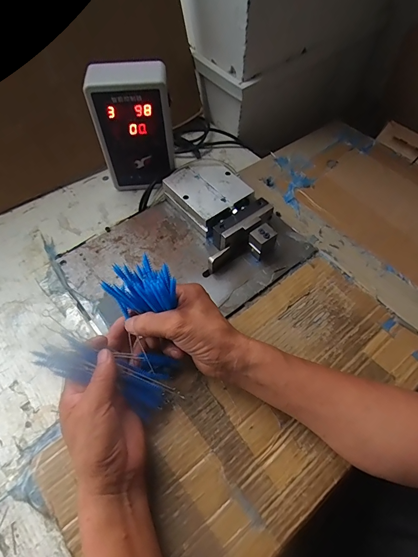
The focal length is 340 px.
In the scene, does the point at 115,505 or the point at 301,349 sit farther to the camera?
the point at 301,349

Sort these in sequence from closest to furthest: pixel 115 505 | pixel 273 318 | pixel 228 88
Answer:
1. pixel 115 505
2. pixel 273 318
3. pixel 228 88

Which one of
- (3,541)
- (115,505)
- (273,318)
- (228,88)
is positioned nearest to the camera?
(115,505)

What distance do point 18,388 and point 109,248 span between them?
21.9cm

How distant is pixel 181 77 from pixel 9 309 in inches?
20.04

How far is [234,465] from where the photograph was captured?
0.355 meters

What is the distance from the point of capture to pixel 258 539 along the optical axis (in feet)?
1.053

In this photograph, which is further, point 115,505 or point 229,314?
point 229,314

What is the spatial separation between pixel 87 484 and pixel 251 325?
0.248 metres

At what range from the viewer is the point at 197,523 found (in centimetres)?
33.0

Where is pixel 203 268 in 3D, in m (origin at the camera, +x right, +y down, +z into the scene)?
(-0.007, -0.014, 0.484)

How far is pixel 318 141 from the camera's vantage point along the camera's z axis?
2.147 feet

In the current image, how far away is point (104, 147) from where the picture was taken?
51.4 cm

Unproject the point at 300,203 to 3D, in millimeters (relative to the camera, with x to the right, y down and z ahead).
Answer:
(153, -125, 562)

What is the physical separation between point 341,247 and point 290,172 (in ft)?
0.586

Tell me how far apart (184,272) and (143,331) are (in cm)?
15.7

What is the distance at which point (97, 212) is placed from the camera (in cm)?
55.9

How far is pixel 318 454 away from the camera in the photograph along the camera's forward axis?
36.0 centimetres

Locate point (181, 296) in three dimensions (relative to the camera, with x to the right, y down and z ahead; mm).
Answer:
(-29, 19, 362)

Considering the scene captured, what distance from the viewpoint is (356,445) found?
328 millimetres

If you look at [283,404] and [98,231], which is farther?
[98,231]

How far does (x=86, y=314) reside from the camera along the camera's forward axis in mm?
448

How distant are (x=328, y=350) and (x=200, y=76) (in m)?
0.550
